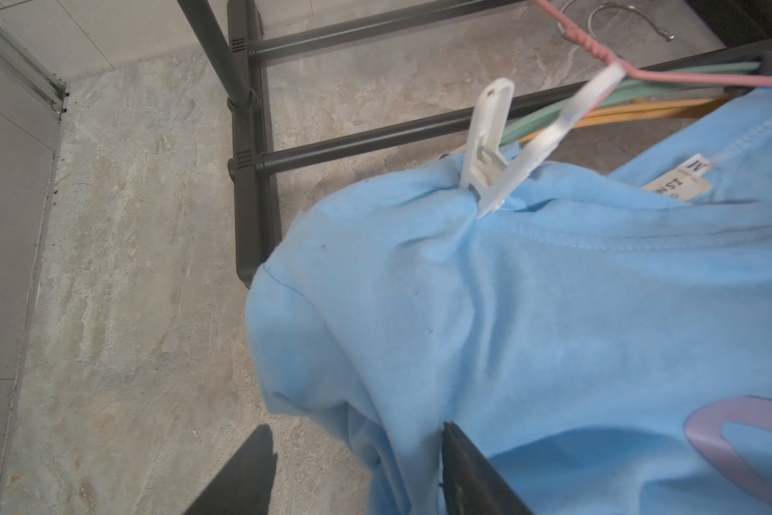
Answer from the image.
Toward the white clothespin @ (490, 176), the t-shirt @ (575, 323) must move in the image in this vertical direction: up.
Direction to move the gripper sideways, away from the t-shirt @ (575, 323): left.
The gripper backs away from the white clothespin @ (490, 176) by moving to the left.
